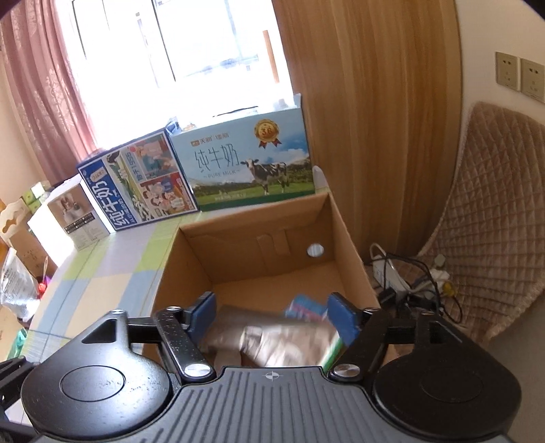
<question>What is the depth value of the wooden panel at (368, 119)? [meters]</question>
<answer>0.557 m</answer>
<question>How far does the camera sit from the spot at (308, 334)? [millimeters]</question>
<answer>249 mm</answer>
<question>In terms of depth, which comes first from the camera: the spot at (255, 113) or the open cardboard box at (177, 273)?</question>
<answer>the open cardboard box at (177, 273)</answer>
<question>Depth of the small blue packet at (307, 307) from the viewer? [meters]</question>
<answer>0.298 m</answer>
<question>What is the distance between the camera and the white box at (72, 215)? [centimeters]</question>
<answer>53.7 cm</answer>
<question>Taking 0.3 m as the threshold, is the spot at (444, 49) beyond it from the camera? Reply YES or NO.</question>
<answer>YES</answer>
